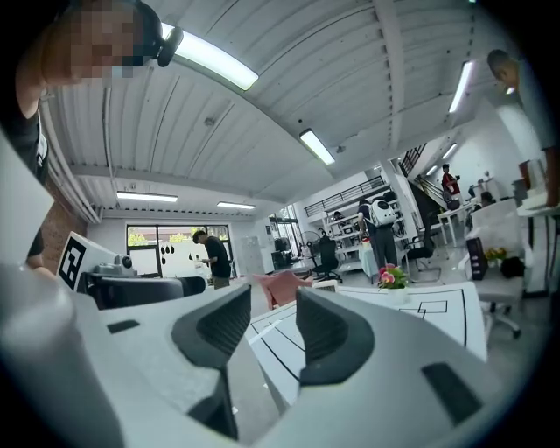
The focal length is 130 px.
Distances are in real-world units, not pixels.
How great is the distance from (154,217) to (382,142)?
651.5cm

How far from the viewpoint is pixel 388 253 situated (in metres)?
1.659

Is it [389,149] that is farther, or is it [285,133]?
[389,149]

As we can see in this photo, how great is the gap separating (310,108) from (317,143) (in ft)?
1.791

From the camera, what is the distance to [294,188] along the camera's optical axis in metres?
4.111

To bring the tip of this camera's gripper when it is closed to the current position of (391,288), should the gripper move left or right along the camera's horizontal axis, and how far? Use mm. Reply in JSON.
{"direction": "right", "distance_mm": 412}

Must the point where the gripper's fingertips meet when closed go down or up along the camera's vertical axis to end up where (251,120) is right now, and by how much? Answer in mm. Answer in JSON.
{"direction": "up", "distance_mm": 1526}

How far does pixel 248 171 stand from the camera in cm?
275.7

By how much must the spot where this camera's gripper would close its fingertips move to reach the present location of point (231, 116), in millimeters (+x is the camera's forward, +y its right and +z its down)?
(1348, -587, -1496)

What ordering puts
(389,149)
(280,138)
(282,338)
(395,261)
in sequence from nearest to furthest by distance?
(282,338)
(395,261)
(280,138)
(389,149)

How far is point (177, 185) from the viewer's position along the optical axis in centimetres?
221.0

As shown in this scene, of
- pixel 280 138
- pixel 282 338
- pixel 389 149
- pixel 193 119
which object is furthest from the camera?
pixel 389 149

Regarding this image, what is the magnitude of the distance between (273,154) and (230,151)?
824 millimetres

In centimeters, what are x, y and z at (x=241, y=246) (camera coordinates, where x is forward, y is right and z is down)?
(476.2, -123.8, 83.0)

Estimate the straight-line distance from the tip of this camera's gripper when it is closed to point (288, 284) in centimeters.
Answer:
155.4

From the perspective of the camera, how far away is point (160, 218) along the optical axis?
3.217 m

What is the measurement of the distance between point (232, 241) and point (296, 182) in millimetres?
3025

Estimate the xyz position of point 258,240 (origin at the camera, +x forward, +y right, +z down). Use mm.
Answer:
(5112, -665, 640)

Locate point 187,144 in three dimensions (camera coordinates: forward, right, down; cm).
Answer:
(165.2, -135.7, -122.3)

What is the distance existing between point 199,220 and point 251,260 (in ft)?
7.745

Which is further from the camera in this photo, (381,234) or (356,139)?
(356,139)

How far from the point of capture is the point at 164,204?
298.2 centimetres

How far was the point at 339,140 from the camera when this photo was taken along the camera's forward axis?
7.658 ft

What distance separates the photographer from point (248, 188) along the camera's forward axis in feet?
11.461

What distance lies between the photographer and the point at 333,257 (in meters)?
2.847

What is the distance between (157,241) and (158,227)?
0.441 metres

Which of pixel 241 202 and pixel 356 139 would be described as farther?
pixel 241 202
